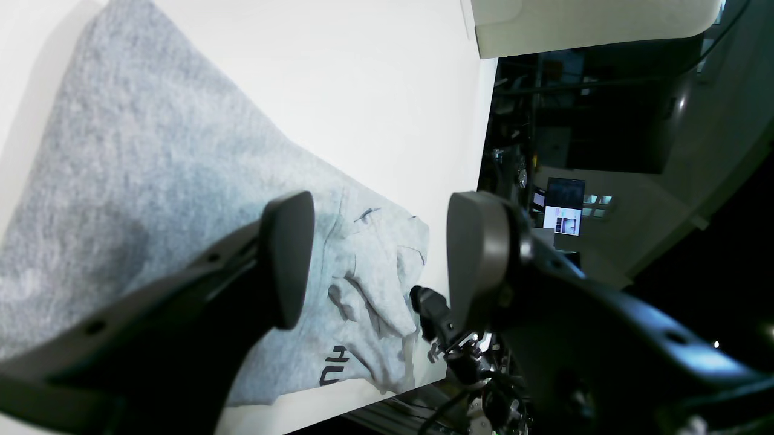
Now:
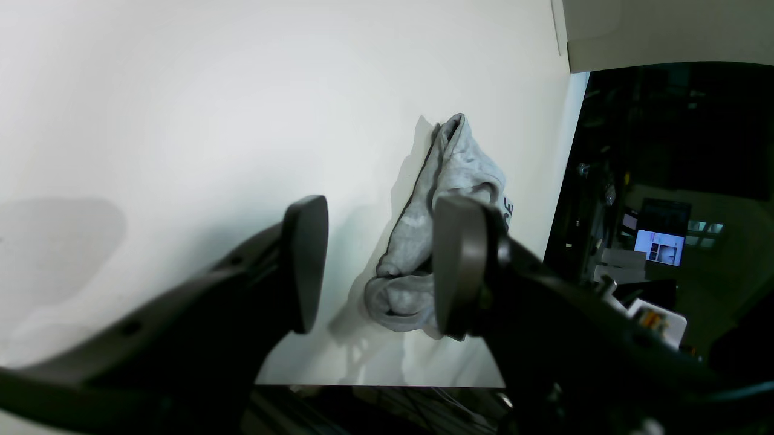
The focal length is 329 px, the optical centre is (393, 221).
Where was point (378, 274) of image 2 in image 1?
hidden
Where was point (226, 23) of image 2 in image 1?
out of view
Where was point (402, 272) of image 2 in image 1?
hidden
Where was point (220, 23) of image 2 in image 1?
out of view
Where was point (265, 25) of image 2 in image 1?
out of view
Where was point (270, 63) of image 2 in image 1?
out of view
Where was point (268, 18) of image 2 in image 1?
out of view
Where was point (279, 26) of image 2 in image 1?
out of view
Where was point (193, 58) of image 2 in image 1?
out of view
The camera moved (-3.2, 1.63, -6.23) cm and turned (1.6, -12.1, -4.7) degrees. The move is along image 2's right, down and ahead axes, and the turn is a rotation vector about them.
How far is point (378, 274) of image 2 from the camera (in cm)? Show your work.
Same point in image 1: hidden, so can't triangulate
Estimated depth ~ 33.0 cm
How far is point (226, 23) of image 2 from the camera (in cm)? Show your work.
Same point in image 1: out of view, so can't triangulate
Estimated depth ~ 19.0 cm
